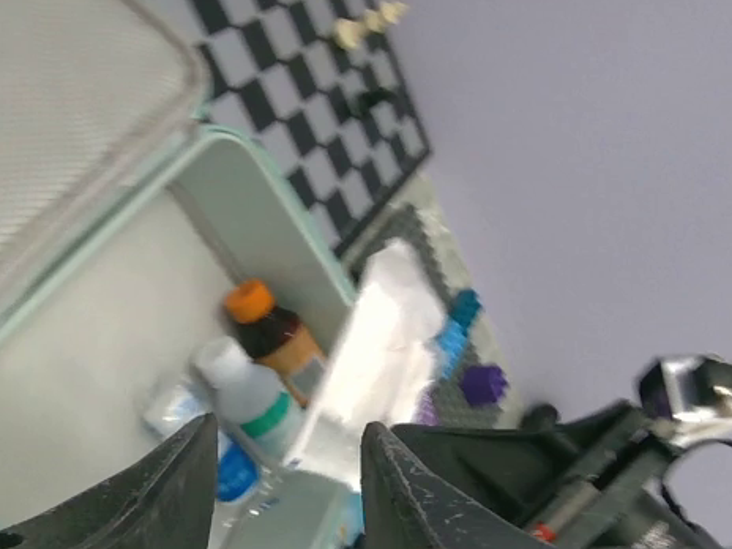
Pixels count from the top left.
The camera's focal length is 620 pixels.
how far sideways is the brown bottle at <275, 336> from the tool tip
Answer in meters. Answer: Estimate: 0.022m left.
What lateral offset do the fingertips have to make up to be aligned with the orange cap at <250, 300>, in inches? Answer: Close to 1.5in left.
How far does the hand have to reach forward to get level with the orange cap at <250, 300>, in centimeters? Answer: Estimated 20.8cm.
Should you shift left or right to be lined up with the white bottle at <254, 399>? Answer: I'm going with left.
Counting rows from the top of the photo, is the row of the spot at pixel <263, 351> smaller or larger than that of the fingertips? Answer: The row number is smaller for the spot at pixel <263, 351>.
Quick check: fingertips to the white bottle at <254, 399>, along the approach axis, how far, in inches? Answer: I'd say 5.8in.
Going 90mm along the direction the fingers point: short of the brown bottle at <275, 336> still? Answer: Yes
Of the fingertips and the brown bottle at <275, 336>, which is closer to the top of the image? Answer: The brown bottle at <275, 336> is closer to the top edge than the fingertips.
